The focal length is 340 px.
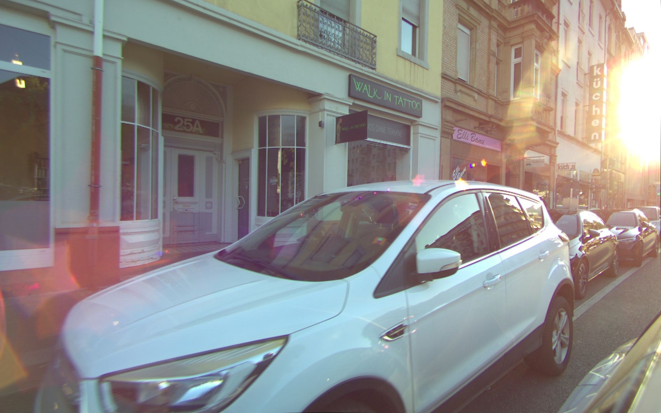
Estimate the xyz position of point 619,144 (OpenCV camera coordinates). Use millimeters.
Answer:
(26040, -4947, 30281)

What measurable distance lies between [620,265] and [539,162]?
7.35m

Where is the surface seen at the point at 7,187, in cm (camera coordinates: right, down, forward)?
(-755, -34, 810)

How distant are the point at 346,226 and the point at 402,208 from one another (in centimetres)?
144

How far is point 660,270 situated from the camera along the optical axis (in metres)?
7.86

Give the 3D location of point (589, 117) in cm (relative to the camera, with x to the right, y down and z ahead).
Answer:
(1740, -542, 2259)

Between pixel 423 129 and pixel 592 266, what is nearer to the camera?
pixel 592 266

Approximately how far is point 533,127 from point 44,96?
14.6 meters

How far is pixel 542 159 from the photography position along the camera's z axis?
48.2 feet

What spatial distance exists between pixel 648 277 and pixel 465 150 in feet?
19.7

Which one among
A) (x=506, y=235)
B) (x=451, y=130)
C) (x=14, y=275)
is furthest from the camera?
(x=451, y=130)

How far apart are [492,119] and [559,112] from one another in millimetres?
8739

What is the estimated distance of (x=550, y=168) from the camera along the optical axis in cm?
1755

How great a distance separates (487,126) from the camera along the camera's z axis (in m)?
13.0

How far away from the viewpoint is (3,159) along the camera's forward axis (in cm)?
806

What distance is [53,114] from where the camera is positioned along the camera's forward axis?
4.65m

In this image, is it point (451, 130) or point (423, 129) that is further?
point (451, 130)

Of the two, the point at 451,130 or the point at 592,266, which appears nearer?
the point at 592,266

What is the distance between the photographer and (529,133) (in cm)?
1326

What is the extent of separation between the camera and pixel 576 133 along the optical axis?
20713mm

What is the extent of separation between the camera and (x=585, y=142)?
21.9 m

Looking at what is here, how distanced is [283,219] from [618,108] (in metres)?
36.1

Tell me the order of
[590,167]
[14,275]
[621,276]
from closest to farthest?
[14,275] < [621,276] < [590,167]
